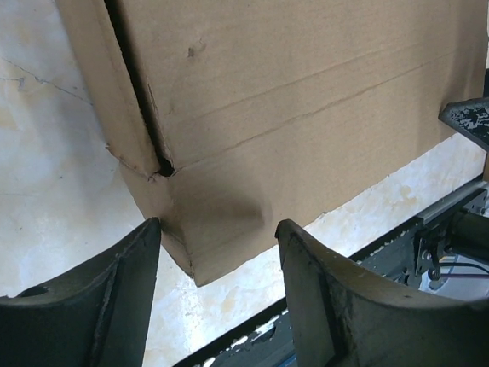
How far off are the gripper fingertips from the cardboard located at (260, 101)?
[A] 3cm [B] 6cm

[B] 6cm

